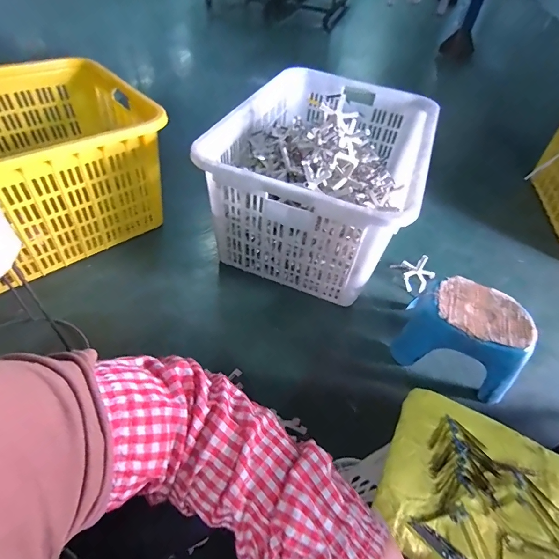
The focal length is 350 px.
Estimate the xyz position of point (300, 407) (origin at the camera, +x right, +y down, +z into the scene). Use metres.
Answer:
(0.060, 0.360, 0.994)

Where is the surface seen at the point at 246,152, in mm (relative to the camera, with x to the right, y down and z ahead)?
(-107, -406, 1129)

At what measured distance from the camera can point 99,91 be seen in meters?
1.209

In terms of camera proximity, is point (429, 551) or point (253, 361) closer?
point (429, 551)

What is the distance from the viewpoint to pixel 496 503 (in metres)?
0.416

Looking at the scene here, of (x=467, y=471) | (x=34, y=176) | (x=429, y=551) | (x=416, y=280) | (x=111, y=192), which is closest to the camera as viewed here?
(x=429, y=551)

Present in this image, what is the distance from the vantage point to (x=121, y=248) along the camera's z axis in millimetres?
1158

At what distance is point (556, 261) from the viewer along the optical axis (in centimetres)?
138.3

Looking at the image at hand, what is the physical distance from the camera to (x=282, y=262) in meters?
1.057

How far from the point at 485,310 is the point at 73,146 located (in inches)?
43.04

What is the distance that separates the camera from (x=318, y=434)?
3.234ft

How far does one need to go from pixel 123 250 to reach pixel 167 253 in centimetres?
14.0

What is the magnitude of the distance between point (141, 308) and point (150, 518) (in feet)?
1.803

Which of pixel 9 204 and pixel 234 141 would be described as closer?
pixel 9 204

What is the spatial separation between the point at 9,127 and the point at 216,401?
1.321 metres

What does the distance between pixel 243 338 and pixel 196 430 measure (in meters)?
0.834

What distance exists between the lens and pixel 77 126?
125.6 centimetres

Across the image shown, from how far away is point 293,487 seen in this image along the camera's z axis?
26.3cm

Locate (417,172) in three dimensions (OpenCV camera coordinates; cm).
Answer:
(36.4, -28.1, 93.3)

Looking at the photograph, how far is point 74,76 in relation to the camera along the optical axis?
1170 millimetres

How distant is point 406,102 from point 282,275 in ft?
2.667

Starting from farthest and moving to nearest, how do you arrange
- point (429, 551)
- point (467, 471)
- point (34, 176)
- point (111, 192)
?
point (111, 192), point (34, 176), point (467, 471), point (429, 551)
